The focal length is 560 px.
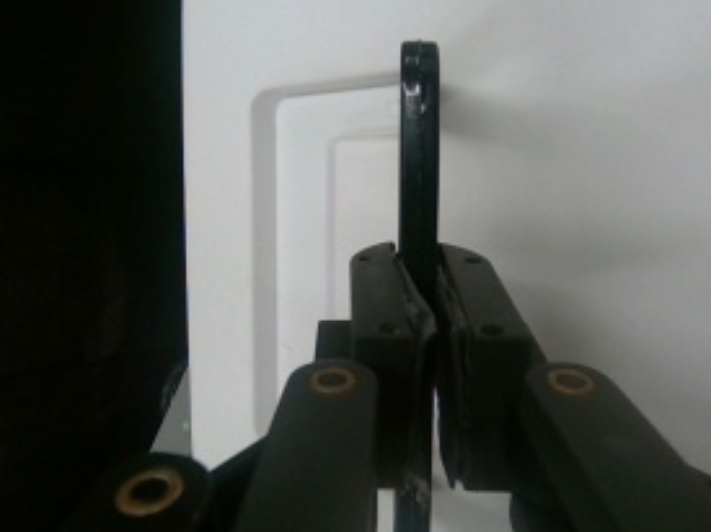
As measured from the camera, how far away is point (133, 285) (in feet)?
3.648

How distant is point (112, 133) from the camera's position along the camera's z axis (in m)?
1.037

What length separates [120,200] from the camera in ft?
3.514

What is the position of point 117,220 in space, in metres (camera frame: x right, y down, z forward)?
(-0.452, -0.086, 1.074)

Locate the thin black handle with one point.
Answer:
(414, 143)

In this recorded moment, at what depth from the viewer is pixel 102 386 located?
3.543 feet

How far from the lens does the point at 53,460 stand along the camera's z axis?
1.010 meters

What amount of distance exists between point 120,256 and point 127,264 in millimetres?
22

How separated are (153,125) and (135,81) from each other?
86 mm

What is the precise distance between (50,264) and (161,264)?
0.212 m

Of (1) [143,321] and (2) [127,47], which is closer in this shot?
(2) [127,47]

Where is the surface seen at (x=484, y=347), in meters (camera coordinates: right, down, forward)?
(0.017, 0.011, 0.075)

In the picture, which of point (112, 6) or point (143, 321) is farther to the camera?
point (143, 321)

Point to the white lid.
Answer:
(660,207)

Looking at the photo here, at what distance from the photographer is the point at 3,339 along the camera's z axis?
948mm

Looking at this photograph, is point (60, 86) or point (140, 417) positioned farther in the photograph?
point (140, 417)

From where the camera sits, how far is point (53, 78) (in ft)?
3.099

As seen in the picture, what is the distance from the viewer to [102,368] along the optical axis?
1.078 meters

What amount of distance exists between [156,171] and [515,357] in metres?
1.138
